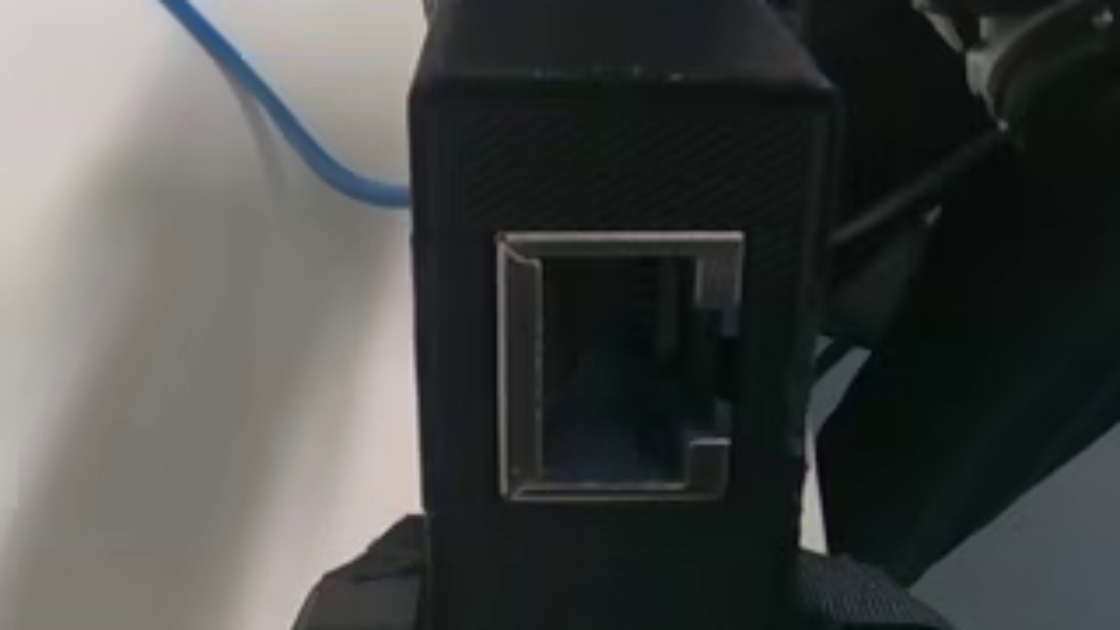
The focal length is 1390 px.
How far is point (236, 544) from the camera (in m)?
0.238
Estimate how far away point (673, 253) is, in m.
0.073
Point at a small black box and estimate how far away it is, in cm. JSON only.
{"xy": [607, 484], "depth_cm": 7.5}
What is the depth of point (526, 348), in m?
0.073
